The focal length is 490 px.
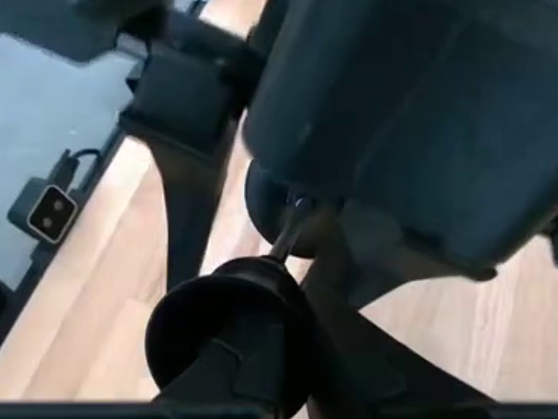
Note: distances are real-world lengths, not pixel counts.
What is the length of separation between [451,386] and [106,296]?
15.21 inches

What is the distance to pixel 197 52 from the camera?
0.401 ft

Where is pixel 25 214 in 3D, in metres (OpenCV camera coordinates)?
(-0.217, 0.005, 0.402)

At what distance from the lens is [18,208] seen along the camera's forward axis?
1.328 ft

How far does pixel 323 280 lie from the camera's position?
0.156 meters

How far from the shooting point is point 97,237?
17.28 inches

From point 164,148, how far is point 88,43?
0.098 feet

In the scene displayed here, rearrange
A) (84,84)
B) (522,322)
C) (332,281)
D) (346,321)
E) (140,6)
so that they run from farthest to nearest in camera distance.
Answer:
(84,84)
(522,322)
(332,281)
(140,6)
(346,321)

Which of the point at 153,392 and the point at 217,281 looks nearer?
the point at 217,281

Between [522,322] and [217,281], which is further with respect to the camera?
[522,322]

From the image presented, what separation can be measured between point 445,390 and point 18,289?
17.67 inches

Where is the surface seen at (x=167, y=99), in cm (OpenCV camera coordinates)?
(-2.8, -2.7, 12.1)

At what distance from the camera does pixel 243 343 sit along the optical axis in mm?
74

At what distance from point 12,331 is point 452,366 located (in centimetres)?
35.4

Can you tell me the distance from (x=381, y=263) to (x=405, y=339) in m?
0.235

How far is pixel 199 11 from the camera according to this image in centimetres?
57.4

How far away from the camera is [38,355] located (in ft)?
1.280

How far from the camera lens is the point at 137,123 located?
4.67 inches

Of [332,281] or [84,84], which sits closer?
[332,281]

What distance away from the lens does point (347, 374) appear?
67 millimetres

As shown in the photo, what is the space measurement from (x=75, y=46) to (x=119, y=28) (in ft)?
0.036

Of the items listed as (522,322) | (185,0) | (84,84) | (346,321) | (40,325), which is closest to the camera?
(346,321)

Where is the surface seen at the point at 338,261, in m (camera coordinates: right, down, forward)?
(0.018, 0.016, 0.150)
